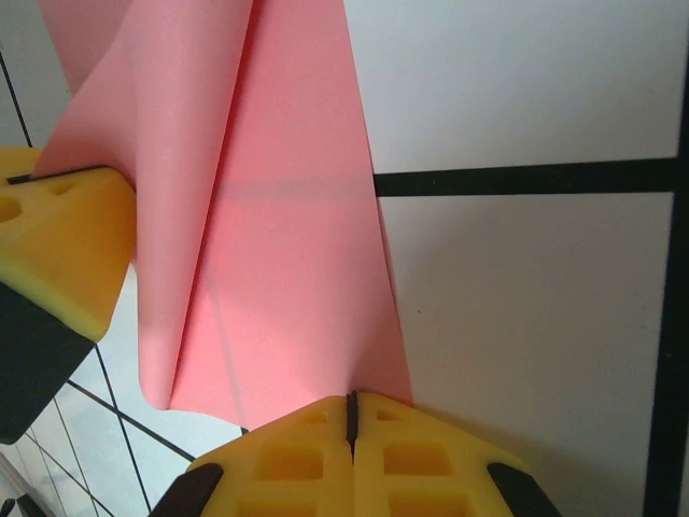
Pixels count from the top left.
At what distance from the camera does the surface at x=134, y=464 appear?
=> It's about 0.207 metres away.
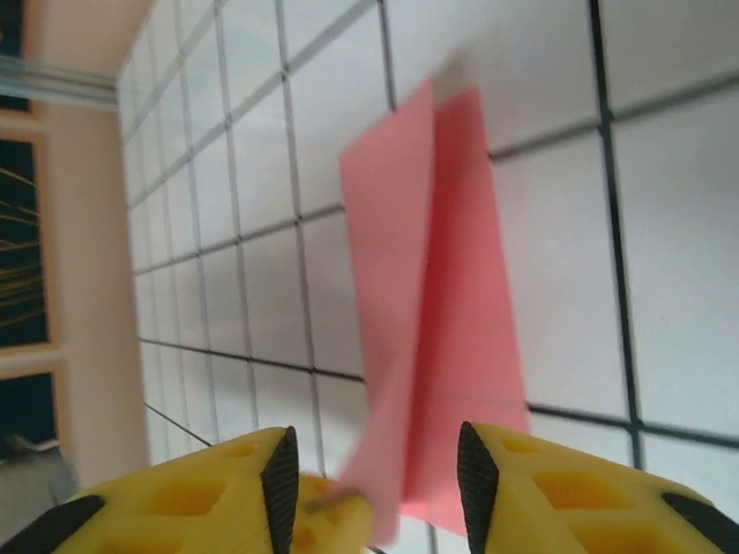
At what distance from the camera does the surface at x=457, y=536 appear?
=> It's about 0.213 metres away.
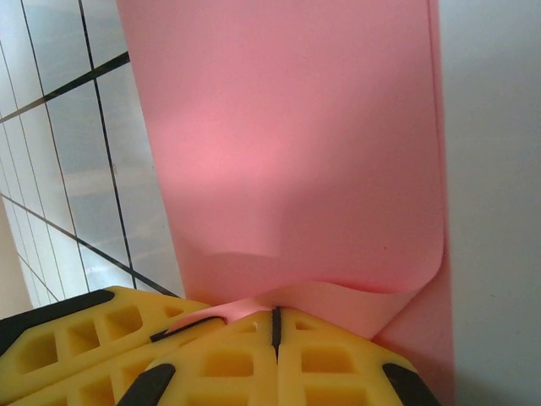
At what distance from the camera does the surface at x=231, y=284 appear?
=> It's about 0.112 metres away.
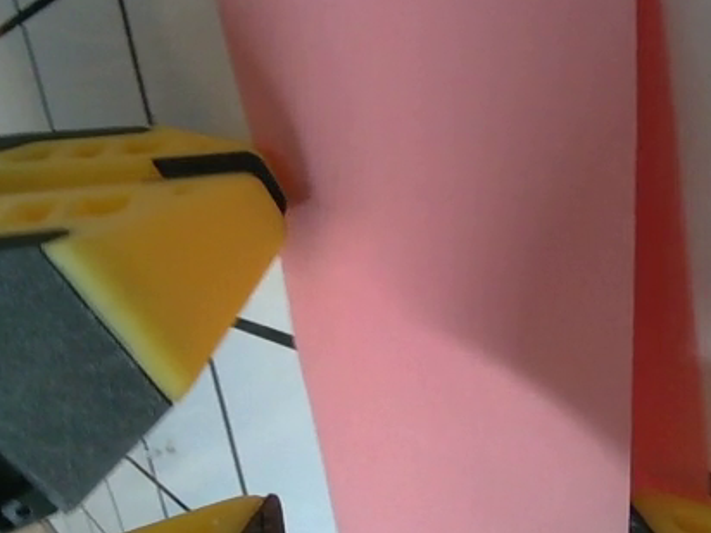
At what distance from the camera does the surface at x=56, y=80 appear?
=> It's about 0.255 metres away.
